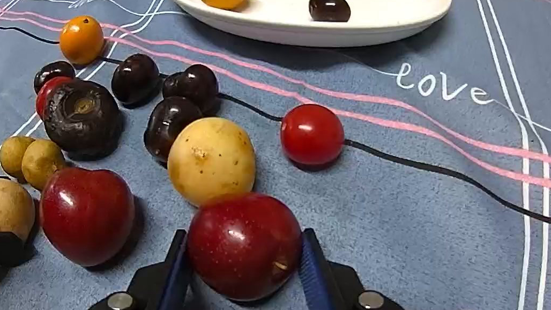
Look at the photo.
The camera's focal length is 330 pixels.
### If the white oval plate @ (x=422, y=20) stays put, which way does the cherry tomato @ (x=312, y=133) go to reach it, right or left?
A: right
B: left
A

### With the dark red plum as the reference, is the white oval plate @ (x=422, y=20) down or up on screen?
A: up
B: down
A

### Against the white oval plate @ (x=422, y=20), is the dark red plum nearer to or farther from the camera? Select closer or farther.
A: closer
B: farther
A

